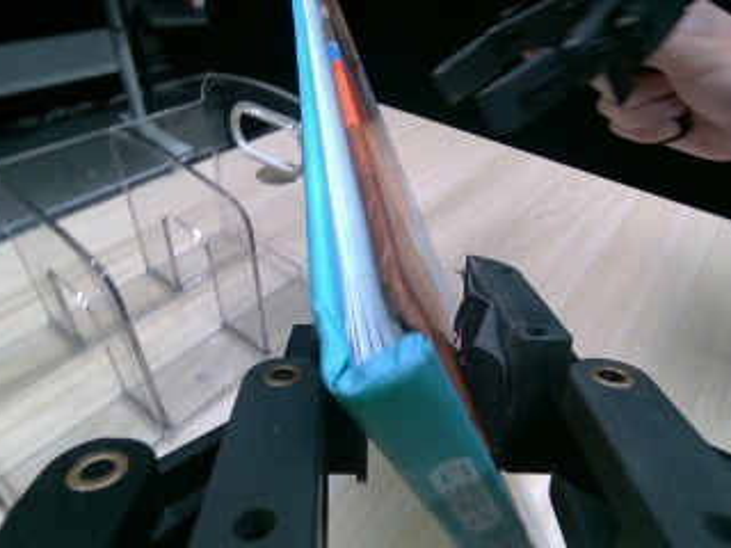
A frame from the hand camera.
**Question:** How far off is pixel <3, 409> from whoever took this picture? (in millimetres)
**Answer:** Around 306 millimetres

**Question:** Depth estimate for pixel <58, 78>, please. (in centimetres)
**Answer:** Around 187 centimetres

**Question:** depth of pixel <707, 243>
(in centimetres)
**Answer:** Around 48 centimetres

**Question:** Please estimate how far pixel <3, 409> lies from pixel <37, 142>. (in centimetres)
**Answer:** Around 210 centimetres

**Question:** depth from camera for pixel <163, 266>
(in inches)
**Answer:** Around 15 inches

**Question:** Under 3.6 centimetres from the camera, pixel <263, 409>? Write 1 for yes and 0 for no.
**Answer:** 0

